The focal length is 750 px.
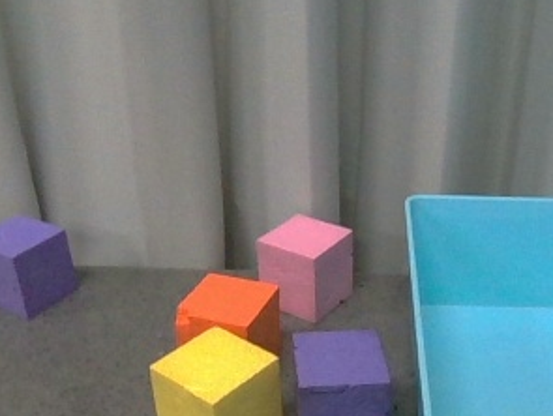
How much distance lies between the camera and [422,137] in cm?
66.0

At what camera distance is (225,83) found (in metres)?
0.67

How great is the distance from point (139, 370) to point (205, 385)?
13.6 centimetres

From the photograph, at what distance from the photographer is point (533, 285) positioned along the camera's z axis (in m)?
0.62

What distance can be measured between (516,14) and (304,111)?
197mm

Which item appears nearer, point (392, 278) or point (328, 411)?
point (328, 411)

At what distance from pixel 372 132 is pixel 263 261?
0.16m

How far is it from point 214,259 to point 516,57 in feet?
1.08

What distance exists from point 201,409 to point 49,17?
37.4cm

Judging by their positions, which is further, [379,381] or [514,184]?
[514,184]

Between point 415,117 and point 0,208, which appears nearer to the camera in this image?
point 415,117

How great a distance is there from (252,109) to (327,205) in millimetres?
108

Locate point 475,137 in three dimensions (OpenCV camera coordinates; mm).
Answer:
(177, -62, 666)

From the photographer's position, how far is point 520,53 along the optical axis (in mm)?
655

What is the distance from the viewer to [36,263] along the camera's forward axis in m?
0.64

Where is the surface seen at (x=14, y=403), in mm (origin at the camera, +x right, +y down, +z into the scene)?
(-190, 142, 538)

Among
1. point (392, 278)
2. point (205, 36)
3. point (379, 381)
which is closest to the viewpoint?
point (379, 381)

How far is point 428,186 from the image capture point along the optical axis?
2.200 feet

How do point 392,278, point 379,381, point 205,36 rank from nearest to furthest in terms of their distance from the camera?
point 379,381, point 205,36, point 392,278

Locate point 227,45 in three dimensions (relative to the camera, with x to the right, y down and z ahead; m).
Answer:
(-0.041, -0.137, 0.660)

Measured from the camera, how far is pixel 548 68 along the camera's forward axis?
2.136 feet

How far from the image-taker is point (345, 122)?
26.63 inches

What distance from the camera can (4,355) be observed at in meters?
0.59
